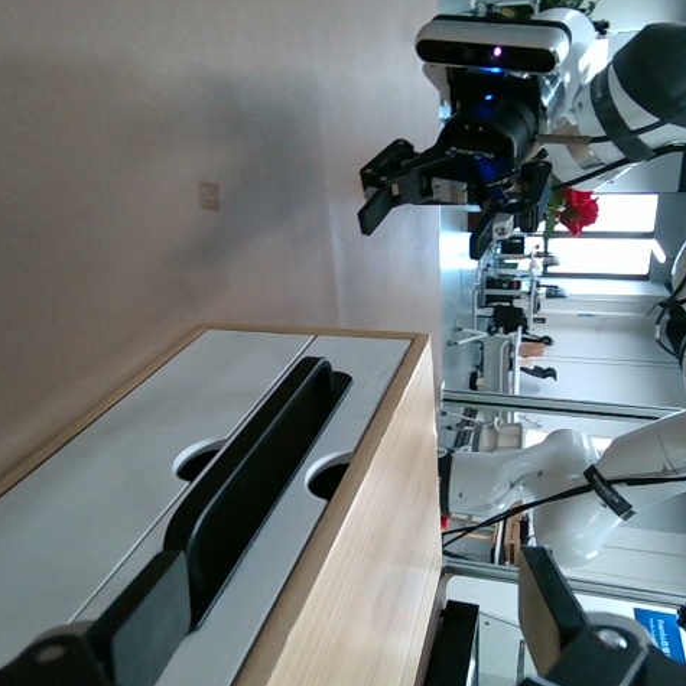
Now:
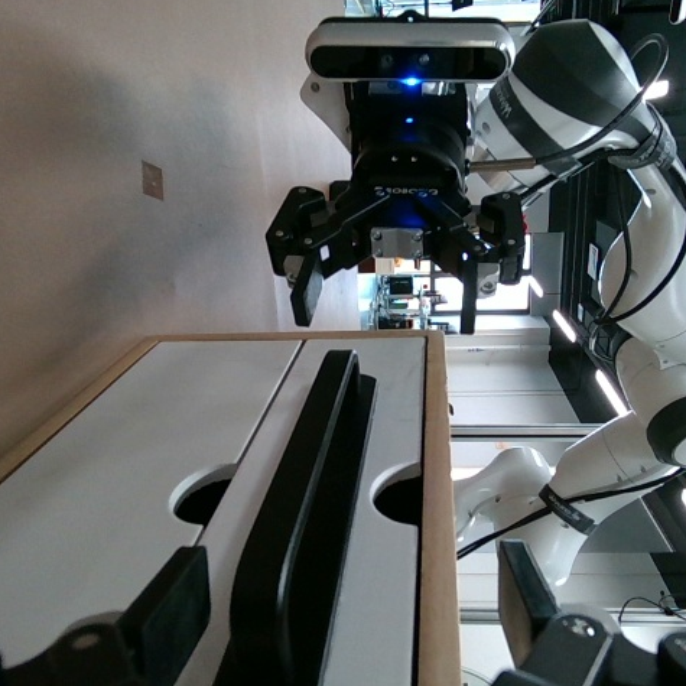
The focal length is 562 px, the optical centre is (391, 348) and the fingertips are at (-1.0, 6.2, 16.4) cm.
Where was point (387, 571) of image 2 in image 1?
[292, 530]
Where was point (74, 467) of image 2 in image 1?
[122, 431]
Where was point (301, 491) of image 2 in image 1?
[232, 469]
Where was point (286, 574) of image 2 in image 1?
[200, 523]
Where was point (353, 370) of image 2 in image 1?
[319, 373]
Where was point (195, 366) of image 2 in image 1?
[228, 352]
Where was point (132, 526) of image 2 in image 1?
[145, 479]
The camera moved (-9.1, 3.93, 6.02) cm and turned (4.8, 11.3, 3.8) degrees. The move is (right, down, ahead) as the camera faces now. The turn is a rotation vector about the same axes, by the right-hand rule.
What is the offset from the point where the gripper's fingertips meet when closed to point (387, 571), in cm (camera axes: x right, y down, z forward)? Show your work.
Same point in image 1: (292, 530)
Lens distortion: small
Corrected for the turn = (292, 530) rotated by (-4.8, -11.3, -3.8) degrees = (182, 606)
Disparity in x = 182 − 387 = -205 px
Pixels from centre = 182 − 391 = -209 px
Depth = (focal length × move right − pixels from centre × move ahead) ÷ disparity = (562 × (-9.1) − (-209) × 6.02) ÷ (-205) = (-5114.2 − (-1258.18)) ÷ (-205) = -3856.02 ÷ (-205) = 18.8 cm
Right of the camera = (x − centre x) × depth ÷ focal length = (387 − 391) × 18.8 ÷ 562 = -0.1 cm
Down from the camera = (y − centre y) × depth ÷ focal length = (571 − 348) × 18.8 ÷ 562 = 7.5 cm
From the fingertips = (right, down, depth) − fingertips = (-0.1, 7.5, 18.8) − (-1.0, 6.2, 16.4) = (0.9, 1.3, 2.4) cm
Between the fingers? no
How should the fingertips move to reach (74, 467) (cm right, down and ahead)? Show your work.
Same point in image 1: (122, 431)
Lens distortion: small
Corrected for the turn = (122, 431) rotated by (-4.8, -11.3, -3.8) degrees = (-29, 518)
Disparity in x = -29 − 74 = -103 px
Pixels from centre = -29 − 391 = -420 px
Depth = (focal length × move right − pixels from centre × move ahead) ÷ disparity = (562 × (-9.1) − (-420) × 6.02) ÷ (-103) = (-5114.2 − (-2528.4)) ÷ (-103) = -2585.8 ÷ (-103) = 25.1 cm
Right of the camera ≈ -14.4 cm
Down from the camera ≈ 5.3 cm
From the fingertips = (right, down, depth) − fingertips = (-14.4, 5.3, 25.1) − (-1.0, 6.2, 16.4) = (-13.4, -0.9, 8.7) cm
Between the fingers? no
